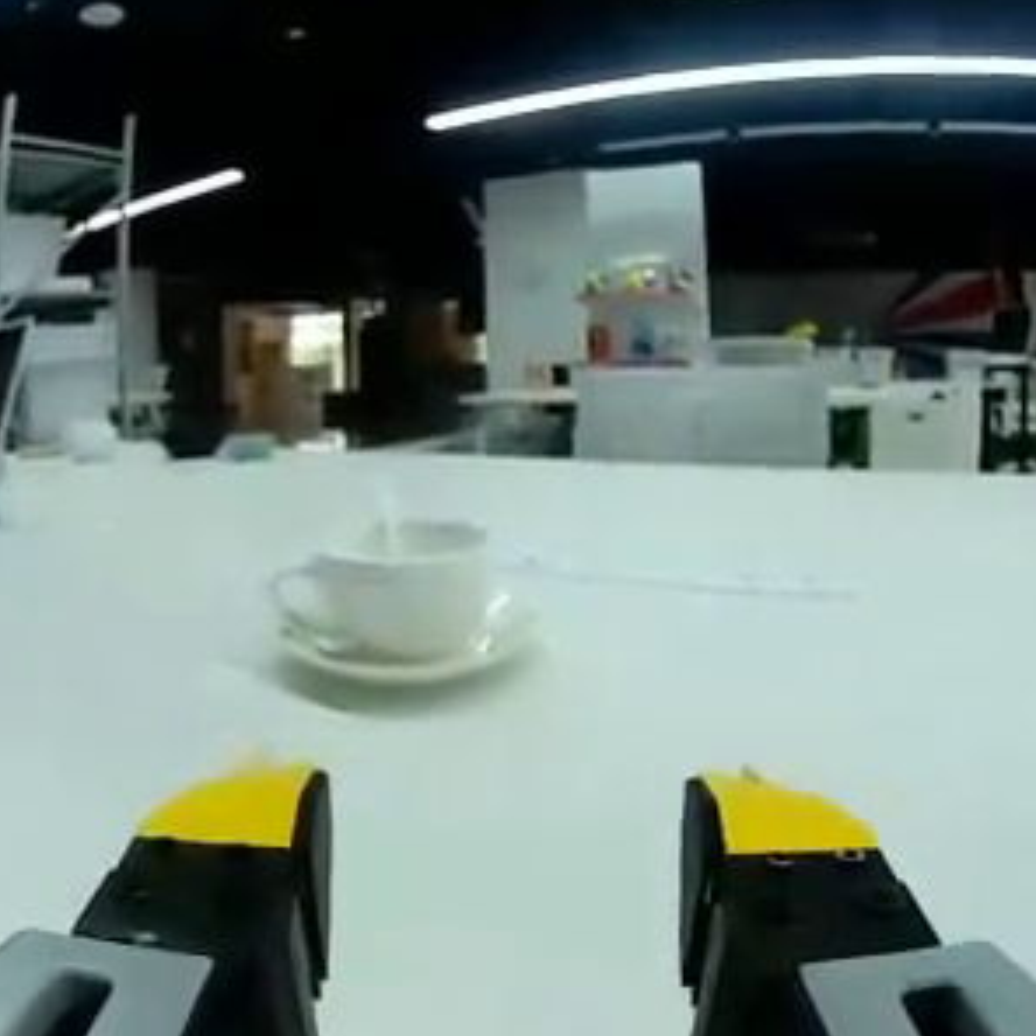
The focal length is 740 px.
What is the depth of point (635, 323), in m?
4.169
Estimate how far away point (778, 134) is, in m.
4.783
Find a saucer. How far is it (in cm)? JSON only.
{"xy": [505, 635], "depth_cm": 41.7}
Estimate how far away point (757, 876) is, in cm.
7.6
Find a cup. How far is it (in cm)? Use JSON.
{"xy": [404, 593], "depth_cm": 36.0}
